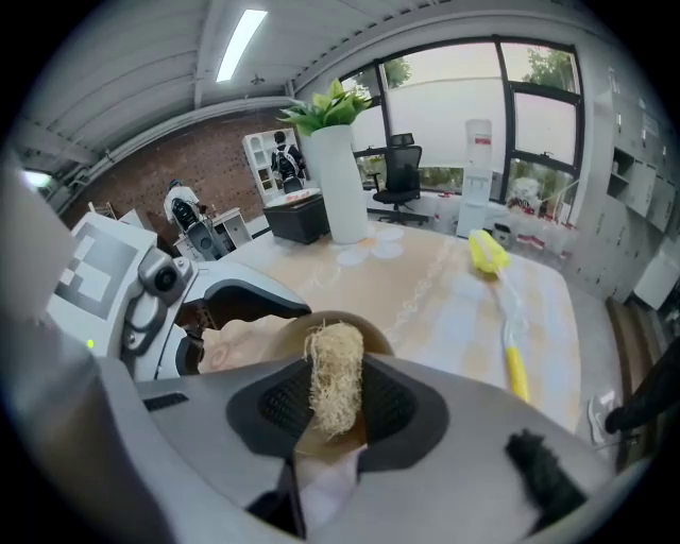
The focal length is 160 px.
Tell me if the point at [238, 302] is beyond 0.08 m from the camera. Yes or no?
yes
